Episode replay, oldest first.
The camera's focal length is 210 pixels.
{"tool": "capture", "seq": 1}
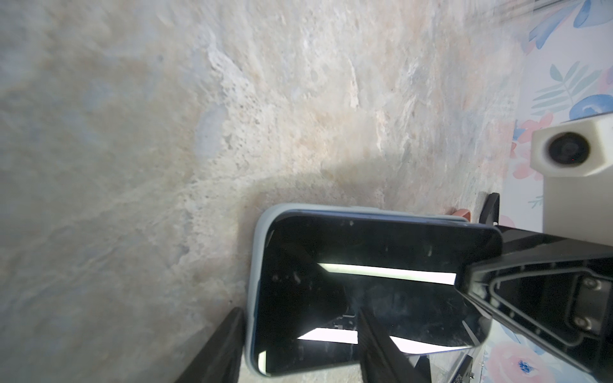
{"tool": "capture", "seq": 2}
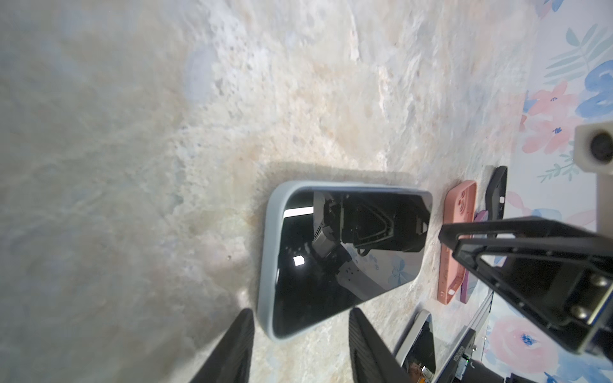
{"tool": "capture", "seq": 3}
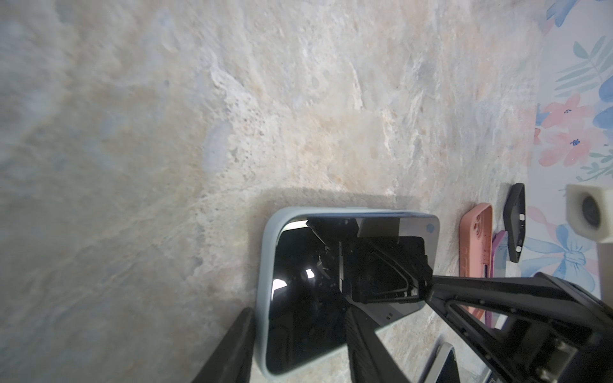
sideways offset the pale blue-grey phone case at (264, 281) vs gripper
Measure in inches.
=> Estimate: 0.6 inches to the left.
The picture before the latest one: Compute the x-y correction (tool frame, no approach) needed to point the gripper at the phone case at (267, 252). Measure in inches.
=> Shift 0.6 inches to the left and 0.9 inches up.
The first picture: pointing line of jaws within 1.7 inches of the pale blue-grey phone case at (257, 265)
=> Yes.
